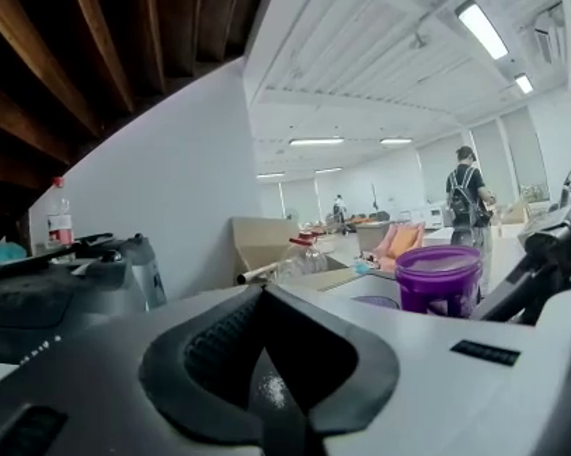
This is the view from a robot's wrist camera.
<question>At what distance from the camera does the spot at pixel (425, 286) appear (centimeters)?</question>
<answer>Looks like 32.9cm.</answer>
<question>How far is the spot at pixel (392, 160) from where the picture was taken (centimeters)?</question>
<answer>The camera is 484.4cm from the spot at pixel (392, 160).</answer>
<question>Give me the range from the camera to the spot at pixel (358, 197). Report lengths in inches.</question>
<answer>Somewhere near 205.7in.</answer>
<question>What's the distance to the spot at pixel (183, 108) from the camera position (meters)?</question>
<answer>I'd estimate 1.278m.</answer>
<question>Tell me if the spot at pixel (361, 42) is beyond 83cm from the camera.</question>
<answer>yes</answer>
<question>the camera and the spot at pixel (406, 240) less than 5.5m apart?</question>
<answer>yes</answer>
